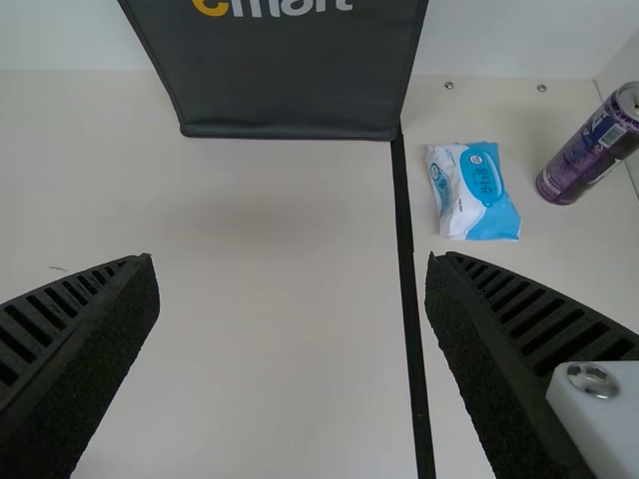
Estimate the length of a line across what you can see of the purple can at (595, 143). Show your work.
Actual span: about 5.3 cm
Endpoints: (579, 129), (617, 163)
Span in the image = sqrt((617 - 579)^2 + (163 - 129)^2) = 51 px
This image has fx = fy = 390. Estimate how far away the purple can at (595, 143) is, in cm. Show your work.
Distance from the camera = focal length * actual span / span in the image = 390 * 5.3 / 51 = 40.5 cm
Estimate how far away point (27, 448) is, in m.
0.062
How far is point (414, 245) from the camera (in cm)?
47.5
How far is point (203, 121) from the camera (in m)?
0.524
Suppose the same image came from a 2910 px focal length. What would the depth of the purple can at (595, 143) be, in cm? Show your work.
Distance from the camera = focal length * actual span / span in the image = 2910 * 5.3 / 51 = 302.4 cm
